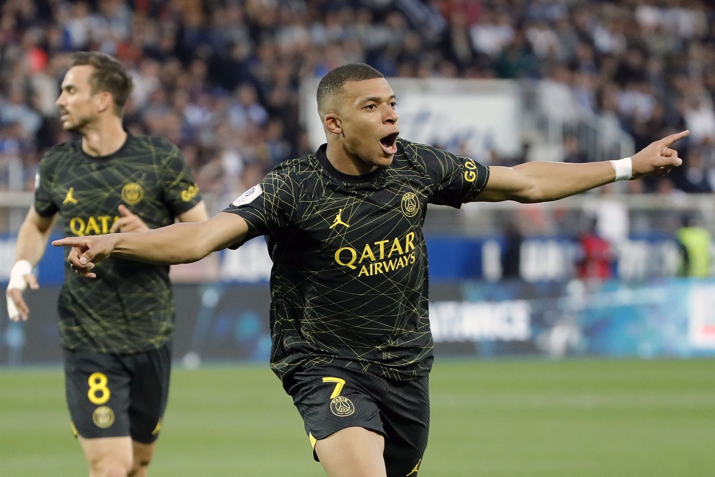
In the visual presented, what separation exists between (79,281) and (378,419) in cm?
318

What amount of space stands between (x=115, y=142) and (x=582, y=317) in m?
23.8

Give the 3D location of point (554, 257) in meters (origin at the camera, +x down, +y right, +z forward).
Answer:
(0.33, 3.44, 42.03)

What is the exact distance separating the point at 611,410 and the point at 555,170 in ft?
47.1

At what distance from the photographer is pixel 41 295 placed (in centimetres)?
3212

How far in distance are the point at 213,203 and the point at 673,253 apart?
9636 mm

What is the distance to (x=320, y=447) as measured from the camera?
33.5 feet

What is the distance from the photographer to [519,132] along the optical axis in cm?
4909

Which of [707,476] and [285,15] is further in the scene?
[285,15]

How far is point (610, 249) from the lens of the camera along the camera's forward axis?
4153 centimetres

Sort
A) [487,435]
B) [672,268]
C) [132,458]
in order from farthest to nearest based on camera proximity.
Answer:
[672,268]
[487,435]
[132,458]

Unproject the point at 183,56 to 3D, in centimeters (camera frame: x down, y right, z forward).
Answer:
(-329, -314, 4362)

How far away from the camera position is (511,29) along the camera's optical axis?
5231 cm

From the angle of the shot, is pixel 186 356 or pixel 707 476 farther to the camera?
pixel 186 356

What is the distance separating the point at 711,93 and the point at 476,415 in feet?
96.0

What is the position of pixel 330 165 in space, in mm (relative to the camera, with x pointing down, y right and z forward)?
(-322, -118, 10695)

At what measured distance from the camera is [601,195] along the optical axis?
42906 millimetres

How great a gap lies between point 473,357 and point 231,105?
8950mm

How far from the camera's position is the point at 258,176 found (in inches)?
1561

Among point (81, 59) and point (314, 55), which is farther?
point (314, 55)

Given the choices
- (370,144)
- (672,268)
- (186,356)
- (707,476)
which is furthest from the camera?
(672,268)

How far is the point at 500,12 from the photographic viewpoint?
2079 inches

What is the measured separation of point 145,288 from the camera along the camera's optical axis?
43.4 ft
